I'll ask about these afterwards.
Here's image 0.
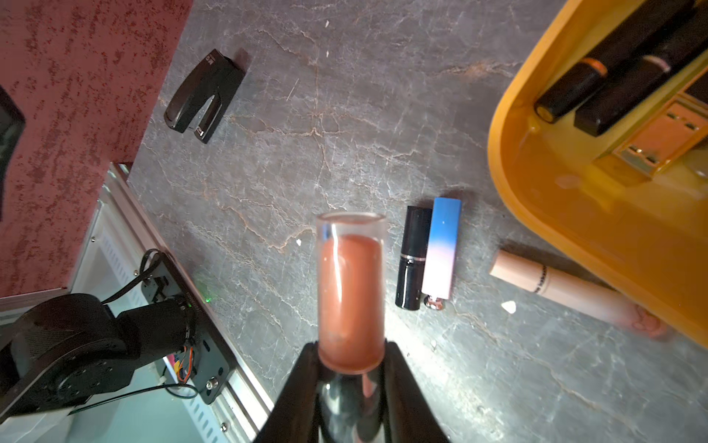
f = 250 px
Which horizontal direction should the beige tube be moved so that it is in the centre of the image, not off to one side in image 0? Left.
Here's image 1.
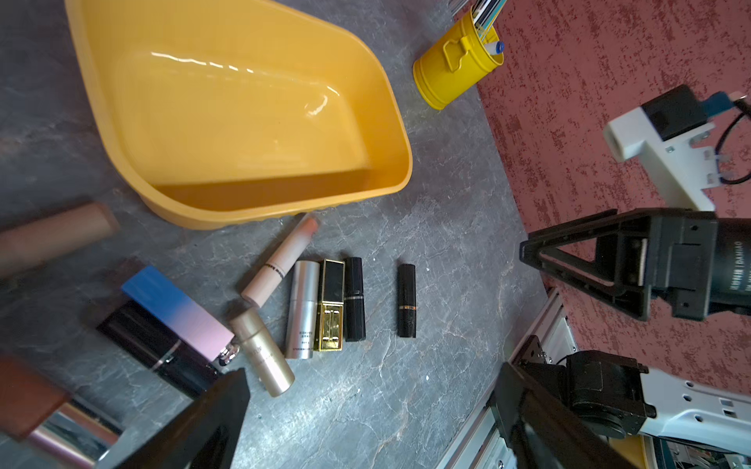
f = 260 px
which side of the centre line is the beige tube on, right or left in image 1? Left.
